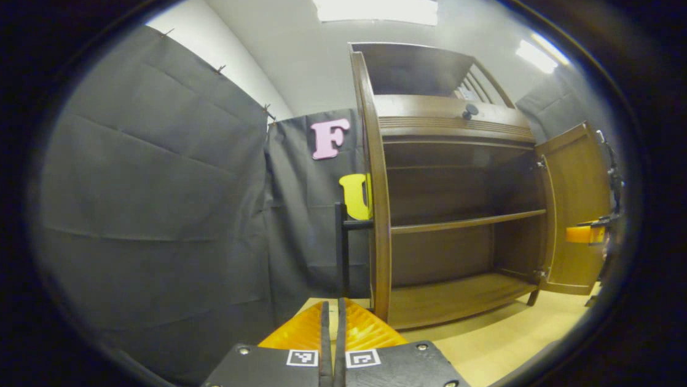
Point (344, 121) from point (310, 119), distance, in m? 0.102 m.
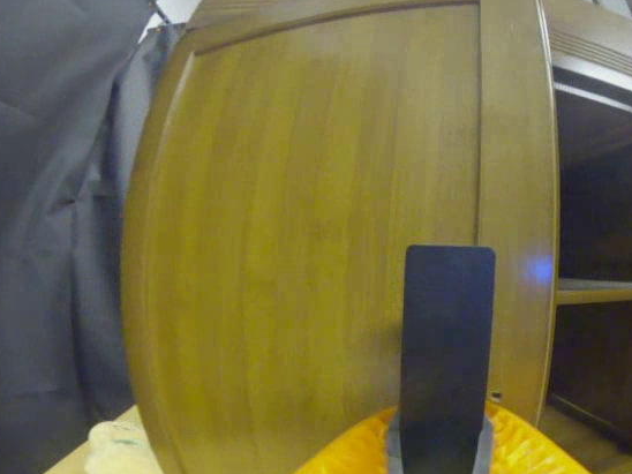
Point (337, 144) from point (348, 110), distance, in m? 0.017 m.
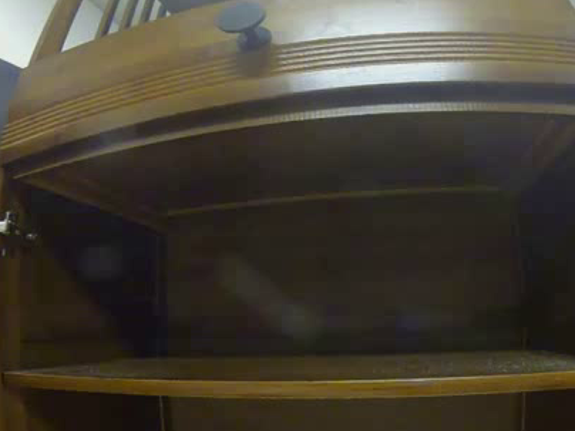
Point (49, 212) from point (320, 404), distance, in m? 0.468 m.
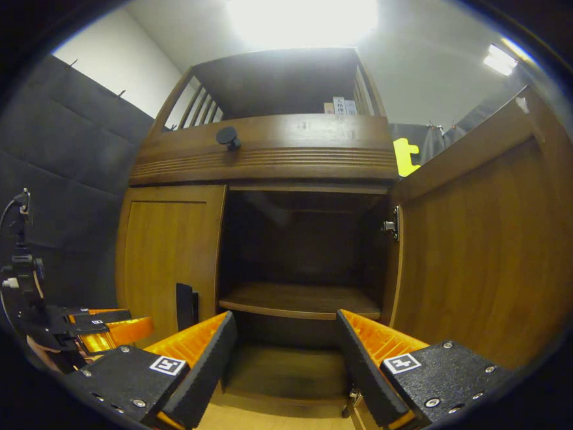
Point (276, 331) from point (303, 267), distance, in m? 0.288 m.
